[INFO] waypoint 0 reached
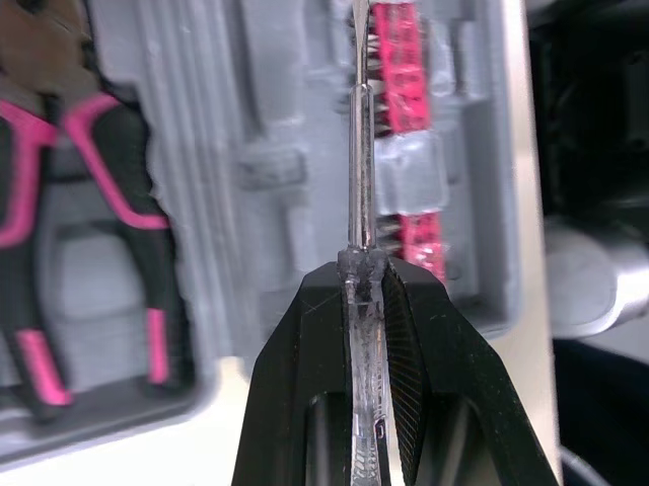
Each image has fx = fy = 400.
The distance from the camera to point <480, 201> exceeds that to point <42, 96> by 5.4 cm.
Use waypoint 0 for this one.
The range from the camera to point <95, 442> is 12.4 cm.
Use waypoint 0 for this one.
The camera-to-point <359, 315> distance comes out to 9.0 cm.
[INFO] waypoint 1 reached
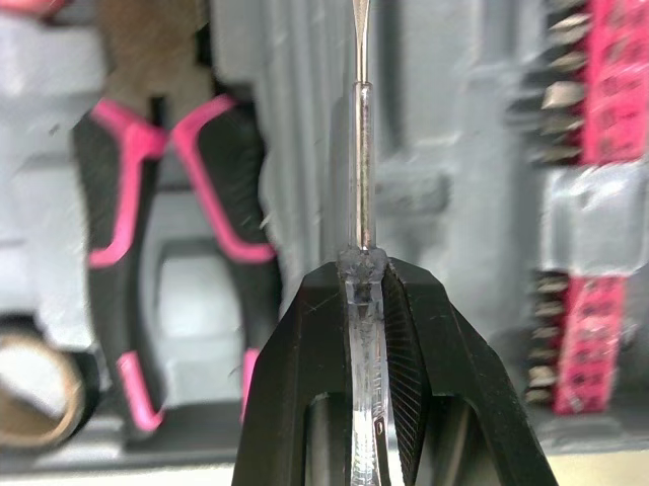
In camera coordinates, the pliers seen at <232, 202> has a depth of 10.5 cm.
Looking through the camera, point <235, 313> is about 12.0 cm away.
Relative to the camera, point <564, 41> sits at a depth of 10.3 cm.
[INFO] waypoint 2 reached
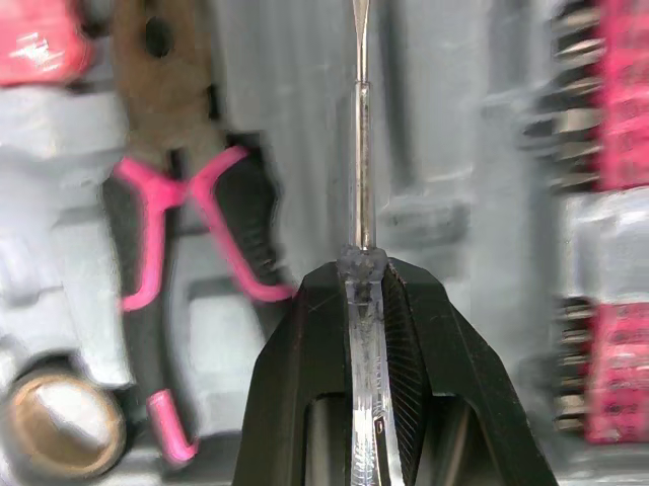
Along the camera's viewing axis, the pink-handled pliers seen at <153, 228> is 10.9 cm out.
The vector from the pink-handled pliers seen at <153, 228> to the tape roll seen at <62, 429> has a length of 8.6 cm.
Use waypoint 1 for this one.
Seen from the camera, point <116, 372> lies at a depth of 11.6 cm.
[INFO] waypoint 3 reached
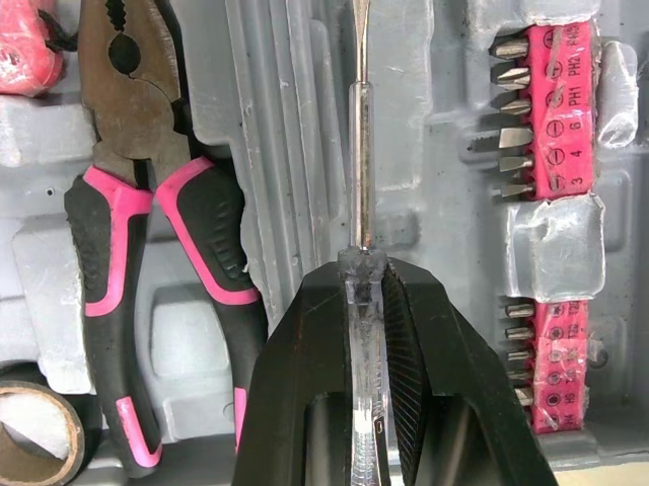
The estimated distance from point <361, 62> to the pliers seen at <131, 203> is 7.3 cm.
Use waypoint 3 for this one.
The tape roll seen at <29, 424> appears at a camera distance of 13.1 cm.
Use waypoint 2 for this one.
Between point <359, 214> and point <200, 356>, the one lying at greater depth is point <200, 356>.
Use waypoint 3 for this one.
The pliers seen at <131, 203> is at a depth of 11.1 cm.
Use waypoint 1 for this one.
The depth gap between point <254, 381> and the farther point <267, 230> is 4.7 cm.
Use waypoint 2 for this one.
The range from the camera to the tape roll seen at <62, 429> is 13.5 cm.
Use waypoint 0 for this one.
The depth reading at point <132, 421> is 12.8 cm.
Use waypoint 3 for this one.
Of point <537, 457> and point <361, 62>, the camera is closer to point <537, 457>.
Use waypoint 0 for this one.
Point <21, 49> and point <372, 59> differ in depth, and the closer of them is point <21, 49>.
